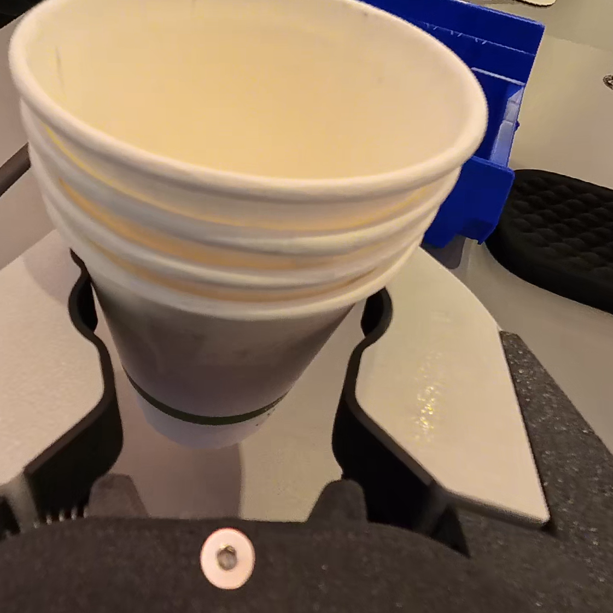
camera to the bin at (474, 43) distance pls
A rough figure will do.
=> 423 mm.
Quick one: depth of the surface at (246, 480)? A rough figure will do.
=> 273 mm.
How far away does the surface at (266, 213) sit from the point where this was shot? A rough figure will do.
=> 60 mm.
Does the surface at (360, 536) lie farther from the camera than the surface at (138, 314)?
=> No.
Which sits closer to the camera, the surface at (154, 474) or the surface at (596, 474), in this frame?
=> The surface at (596, 474).
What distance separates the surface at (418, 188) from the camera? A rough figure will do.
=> 67 mm.
